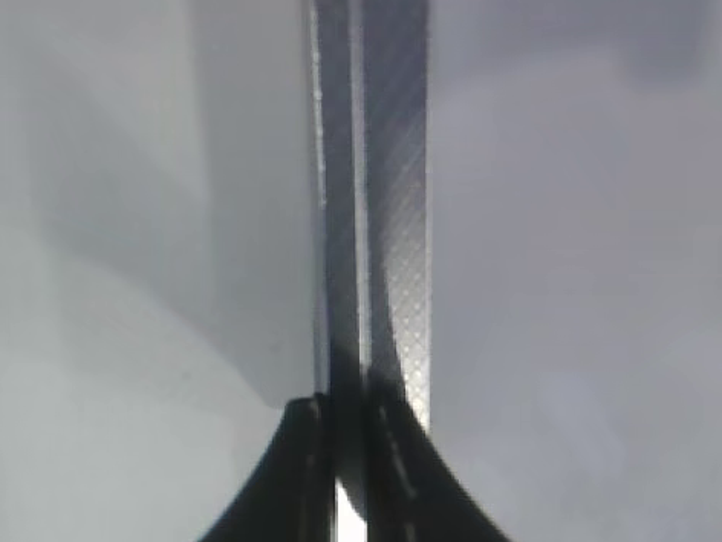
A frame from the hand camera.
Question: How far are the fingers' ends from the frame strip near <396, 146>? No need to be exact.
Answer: About 5 cm from the frame strip near <396, 146>.

